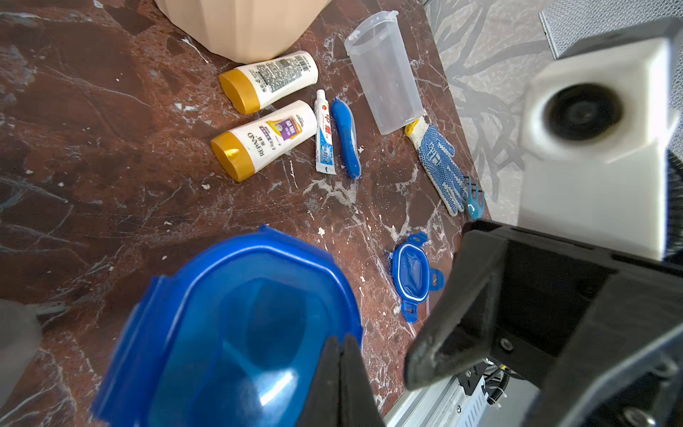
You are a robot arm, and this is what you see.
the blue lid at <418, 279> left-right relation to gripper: right
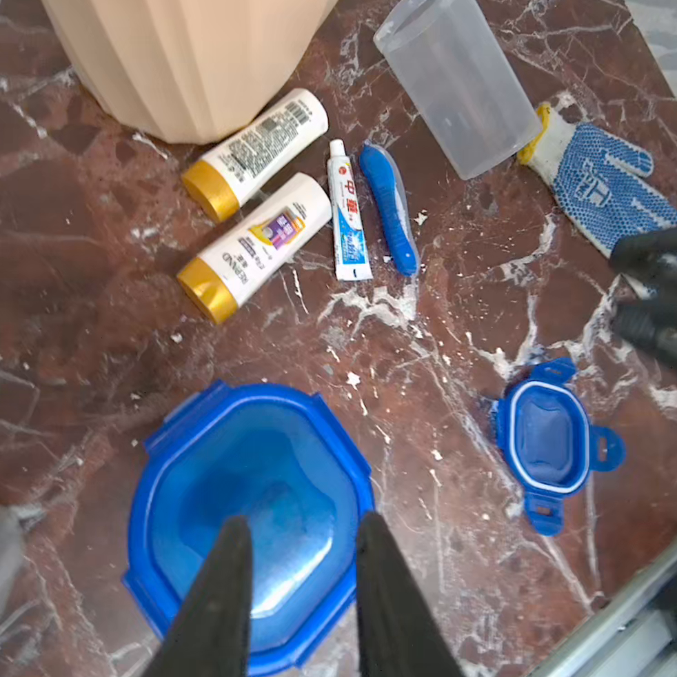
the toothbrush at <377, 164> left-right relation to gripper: right
